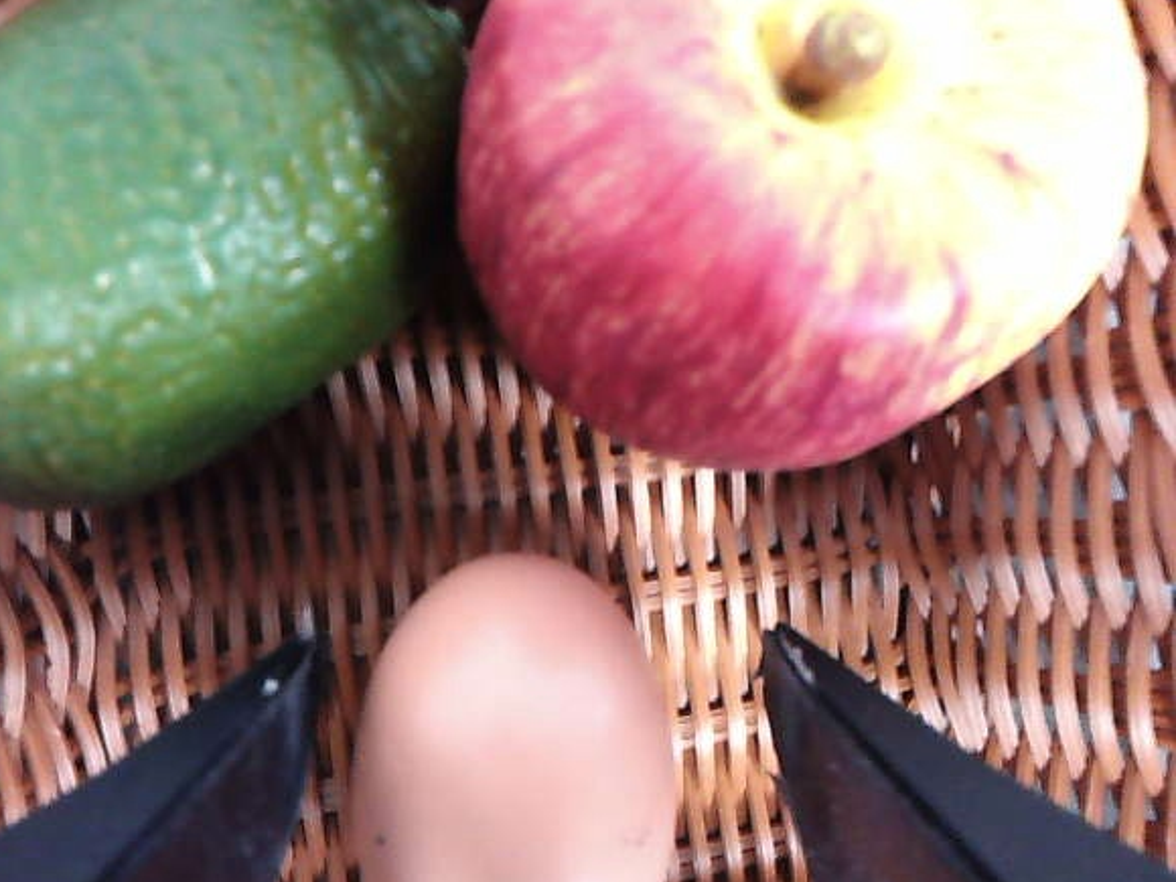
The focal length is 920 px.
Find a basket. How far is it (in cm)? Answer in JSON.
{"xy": [984, 562], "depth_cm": 13.5}
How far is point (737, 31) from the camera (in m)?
0.08
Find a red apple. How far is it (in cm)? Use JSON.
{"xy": [781, 193], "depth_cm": 7.5}
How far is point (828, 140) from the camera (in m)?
0.08
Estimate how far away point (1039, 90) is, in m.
0.08
